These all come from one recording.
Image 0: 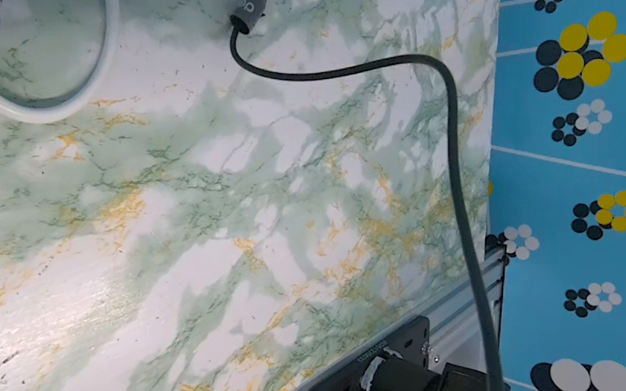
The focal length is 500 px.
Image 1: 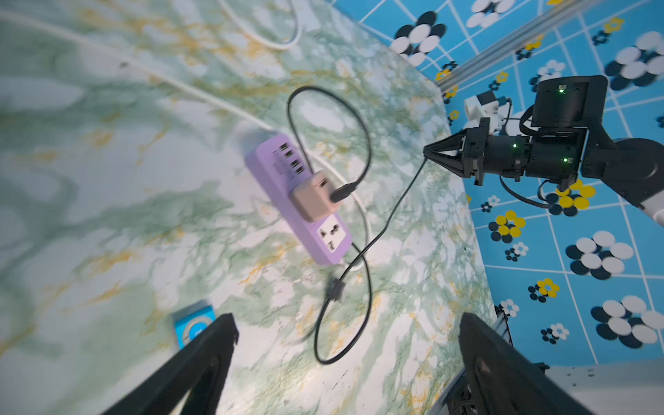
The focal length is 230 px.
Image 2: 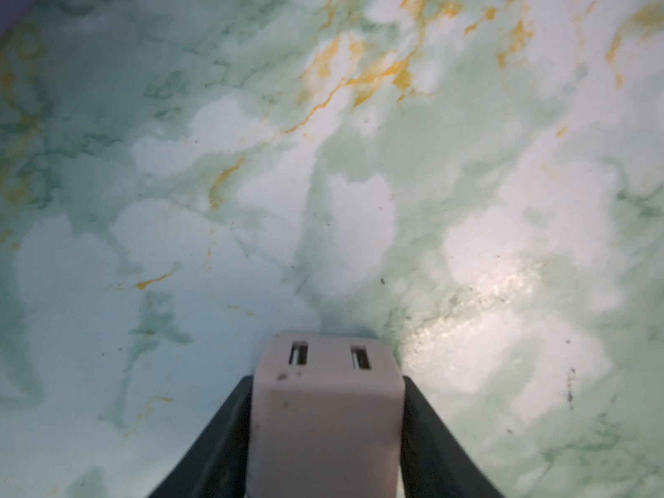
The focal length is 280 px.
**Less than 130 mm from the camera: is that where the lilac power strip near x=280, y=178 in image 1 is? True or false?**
false

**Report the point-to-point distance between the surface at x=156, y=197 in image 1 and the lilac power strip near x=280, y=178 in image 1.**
The direct distance between the surface at x=156, y=197 in image 1 and the lilac power strip near x=280, y=178 in image 1 works out to 114 mm.

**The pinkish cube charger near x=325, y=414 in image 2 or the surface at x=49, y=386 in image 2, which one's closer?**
Of the surface at x=49, y=386 in image 2 and the pinkish cube charger near x=325, y=414 in image 2, the shallower in depth is the pinkish cube charger near x=325, y=414 in image 2.

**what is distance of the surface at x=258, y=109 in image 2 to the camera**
The depth at the surface at x=258, y=109 in image 2 is 82 mm.

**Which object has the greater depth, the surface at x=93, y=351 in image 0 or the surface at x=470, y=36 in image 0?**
Seen from the camera, of the surface at x=93, y=351 in image 0 and the surface at x=470, y=36 in image 0 the further one is the surface at x=470, y=36 in image 0.

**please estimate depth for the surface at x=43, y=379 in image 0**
The camera is separated from the surface at x=43, y=379 in image 0 by 253 mm.

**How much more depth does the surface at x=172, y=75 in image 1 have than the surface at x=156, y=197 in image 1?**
Taking the surface at x=156, y=197 in image 1 as the reference, the surface at x=172, y=75 in image 1 is farther away by 32 mm.

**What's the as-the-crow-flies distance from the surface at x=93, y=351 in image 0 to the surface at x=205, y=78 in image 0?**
The Euclidean distance from the surface at x=93, y=351 in image 0 to the surface at x=205, y=78 in image 0 measures 174 mm.

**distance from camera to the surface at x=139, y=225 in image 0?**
Looking through the camera, the surface at x=139, y=225 in image 0 is about 295 mm away.

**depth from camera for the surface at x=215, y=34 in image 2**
The estimated depth of the surface at x=215, y=34 in image 2 from the camera is 78 mm.

